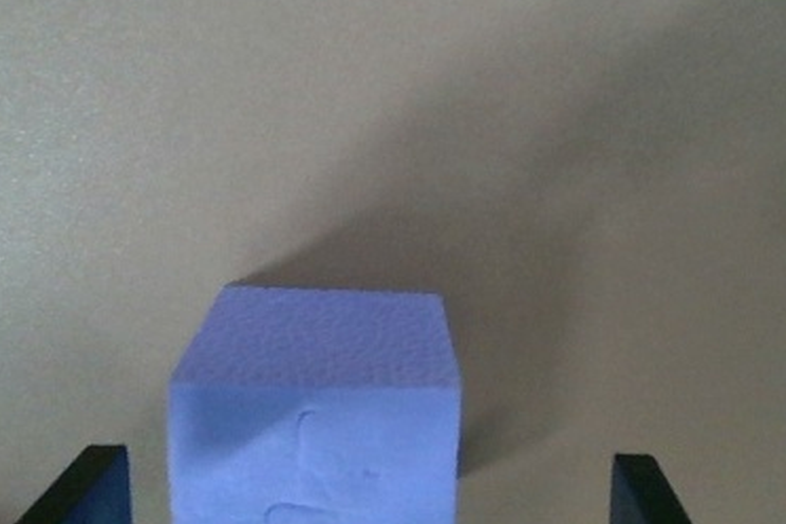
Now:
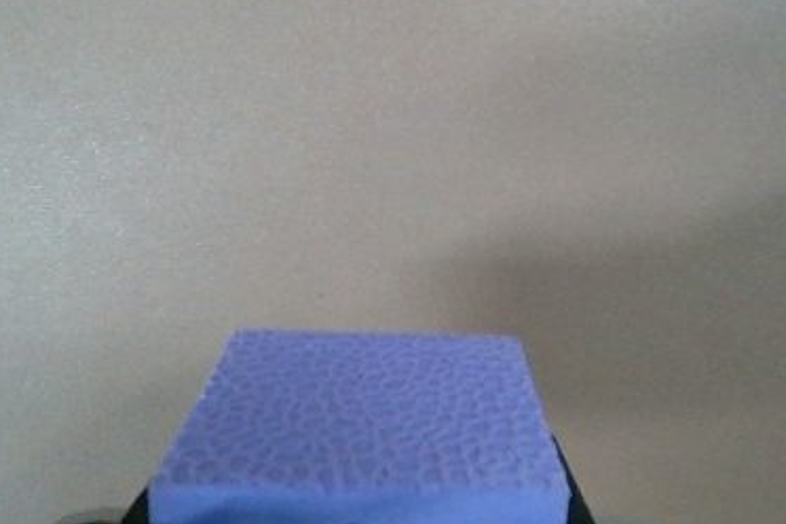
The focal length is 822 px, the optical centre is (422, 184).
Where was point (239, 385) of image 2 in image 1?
moved
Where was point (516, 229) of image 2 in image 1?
[94, 3]
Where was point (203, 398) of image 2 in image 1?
moved
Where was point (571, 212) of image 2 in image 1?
out of view
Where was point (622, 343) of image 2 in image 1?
[274, 103]
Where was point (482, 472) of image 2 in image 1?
moved
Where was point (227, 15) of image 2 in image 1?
out of view
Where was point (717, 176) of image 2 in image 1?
out of view
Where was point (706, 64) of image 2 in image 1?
out of view
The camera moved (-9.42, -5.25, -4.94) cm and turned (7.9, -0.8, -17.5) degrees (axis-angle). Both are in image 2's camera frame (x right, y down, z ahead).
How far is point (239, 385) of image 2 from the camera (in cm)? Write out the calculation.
In image 1: it moved, so can't triangulate
Depth ≈ 14.3 cm
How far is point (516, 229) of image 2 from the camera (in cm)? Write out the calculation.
In image 1: (94, 3)
Lens distortion: small
Without the rotation = (94, 3) rotated by (-7.9, 0.8, 17.5) degrees = (166, 33)
Parallax in x = 166 − 516 = -350 px
Pixels from centre = 166 − 422 = -256 px
Depth = (focal length × move right − pixels from centre × move ahead) / parallax = (822 × (-9.42) − (-256) × (-4.94)) / (-350) = (-7743.24 − 1264.64) / (-350) = -9007.88 / (-350) = 25.7 cm
